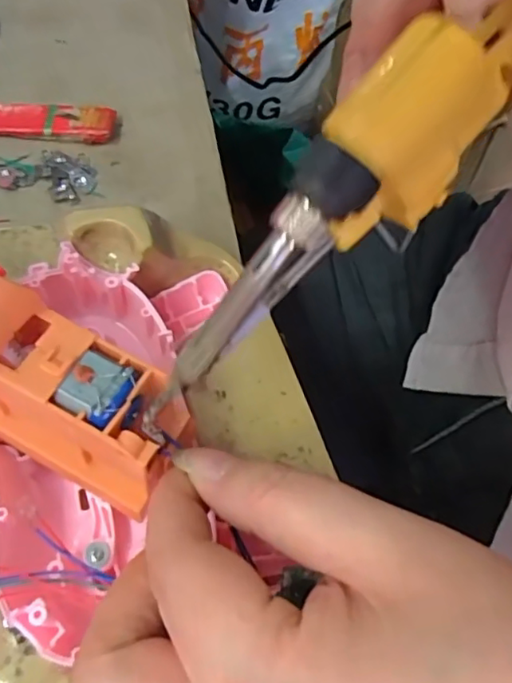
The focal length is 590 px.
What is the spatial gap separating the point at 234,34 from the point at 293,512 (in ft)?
2.350

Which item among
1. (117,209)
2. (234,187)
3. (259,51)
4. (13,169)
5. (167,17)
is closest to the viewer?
(117,209)

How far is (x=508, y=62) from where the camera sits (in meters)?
0.148

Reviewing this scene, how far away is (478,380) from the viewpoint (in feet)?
0.849

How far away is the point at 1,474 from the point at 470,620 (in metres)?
0.135

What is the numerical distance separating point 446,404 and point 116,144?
20.9cm

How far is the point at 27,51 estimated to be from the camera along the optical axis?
1.106 feet

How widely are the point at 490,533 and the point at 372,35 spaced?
19.7cm

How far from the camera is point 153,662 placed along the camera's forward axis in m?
0.121

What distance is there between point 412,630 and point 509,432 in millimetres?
152

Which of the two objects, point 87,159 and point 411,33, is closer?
point 411,33

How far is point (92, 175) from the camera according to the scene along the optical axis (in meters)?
0.290

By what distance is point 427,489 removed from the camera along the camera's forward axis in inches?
11.19

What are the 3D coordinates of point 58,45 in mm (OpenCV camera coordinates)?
(-118, -177, 340)

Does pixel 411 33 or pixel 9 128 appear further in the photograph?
pixel 9 128

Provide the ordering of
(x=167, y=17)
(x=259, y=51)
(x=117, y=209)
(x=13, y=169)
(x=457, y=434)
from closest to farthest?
(x=117, y=209)
(x=457, y=434)
(x=13, y=169)
(x=167, y=17)
(x=259, y=51)

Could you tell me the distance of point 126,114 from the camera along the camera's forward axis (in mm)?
315

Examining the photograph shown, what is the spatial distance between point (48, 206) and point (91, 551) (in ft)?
0.573

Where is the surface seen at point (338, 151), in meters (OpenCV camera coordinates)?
(0.018, -0.042, 0.131)

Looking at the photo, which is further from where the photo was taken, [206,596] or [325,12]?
[325,12]

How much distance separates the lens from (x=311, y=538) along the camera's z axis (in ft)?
0.422

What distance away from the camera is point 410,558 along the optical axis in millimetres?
119

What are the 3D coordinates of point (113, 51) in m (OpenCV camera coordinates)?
(-0.085, -0.172, 0.339)
